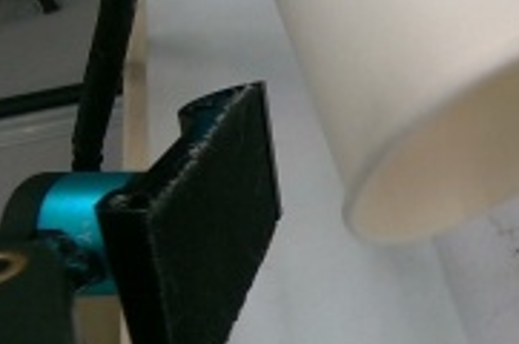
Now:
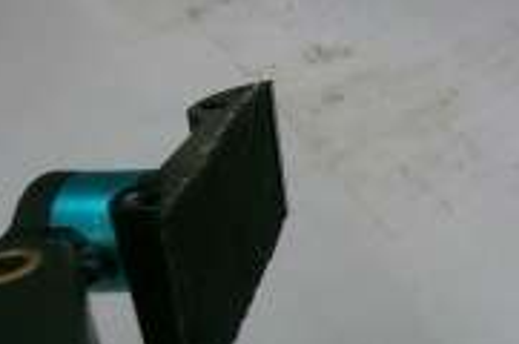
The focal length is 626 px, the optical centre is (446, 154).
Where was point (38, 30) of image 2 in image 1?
[305, 142]
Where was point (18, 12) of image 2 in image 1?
[289, 120]
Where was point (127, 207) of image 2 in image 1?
on the gripper
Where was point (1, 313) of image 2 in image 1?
on the gripper
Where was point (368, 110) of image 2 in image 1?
out of view
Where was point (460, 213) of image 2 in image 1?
out of view
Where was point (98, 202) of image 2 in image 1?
on the gripper
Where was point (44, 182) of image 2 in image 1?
on the gripper
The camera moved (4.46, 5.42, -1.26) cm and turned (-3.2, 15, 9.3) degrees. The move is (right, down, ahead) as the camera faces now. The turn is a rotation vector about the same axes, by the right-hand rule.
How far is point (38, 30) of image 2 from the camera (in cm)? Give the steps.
Same point in image 1: (305, 142)
Lens distortion: small
Corrected for the turn = (305, 142) rotated by (3.2, -15, -9.3) degrees = (115, 144)
Disparity in y = 144 − 30 = 114 px
Pixels from centre = 144 − 154 = -10 px
Depth = (focal length × move down − pixels from centre × move ahead) ÷ disparity = (626 × 5.42 − (-10) × (-1.26)) ÷ 114 = (3392.92 − 12.6) ÷ 114 = 3380.32 ÷ 114 = 29.7 cm
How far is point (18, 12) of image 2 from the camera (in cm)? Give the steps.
Same point in image 1: (289, 120)
Lens distortion: small
Corrected for the turn = (289, 120) rotated by (3.2, -15, -9.3) degrees = (91, 122)
Disparity in y = 122 − 12 = 110 px
Pixels from centre = 122 − 154 = -32 px
Depth = (focal length × move down − pixels from centre × move ahead) ÷ disparity = (626 × 5.42 − (-32) × (-1.26)) ÷ 110 = (3392.92 − 40.32) ÷ 110 = 3352.6 ÷ 110 = 30.5 cm
